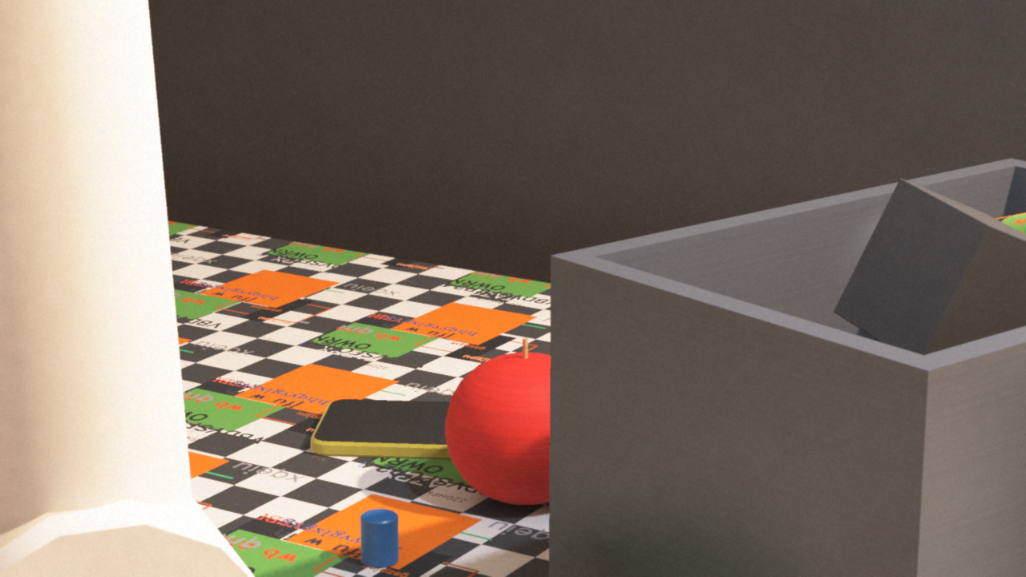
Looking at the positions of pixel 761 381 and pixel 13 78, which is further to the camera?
pixel 761 381

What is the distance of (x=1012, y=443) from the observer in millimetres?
771

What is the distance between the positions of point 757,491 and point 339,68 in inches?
34.82

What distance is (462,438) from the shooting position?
104.8cm

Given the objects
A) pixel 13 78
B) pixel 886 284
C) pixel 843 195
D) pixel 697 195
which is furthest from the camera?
pixel 697 195

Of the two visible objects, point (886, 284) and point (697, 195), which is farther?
point (697, 195)

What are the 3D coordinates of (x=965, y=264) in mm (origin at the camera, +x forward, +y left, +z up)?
(865, -183, 10)

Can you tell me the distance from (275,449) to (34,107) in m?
0.644

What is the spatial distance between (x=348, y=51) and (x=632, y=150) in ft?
0.821

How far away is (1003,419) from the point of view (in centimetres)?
76.4

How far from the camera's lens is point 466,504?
3.522 feet

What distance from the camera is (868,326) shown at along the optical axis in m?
0.896

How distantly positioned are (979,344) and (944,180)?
26.6 centimetres

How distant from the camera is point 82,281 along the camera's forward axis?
0.536 m

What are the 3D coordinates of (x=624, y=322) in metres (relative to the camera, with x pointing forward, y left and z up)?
(0.851, -0.044, -0.014)

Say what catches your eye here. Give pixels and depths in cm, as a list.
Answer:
- block (936, 275): 87.5 cm

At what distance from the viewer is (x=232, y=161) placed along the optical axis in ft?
5.591

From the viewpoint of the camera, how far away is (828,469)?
2.546 feet
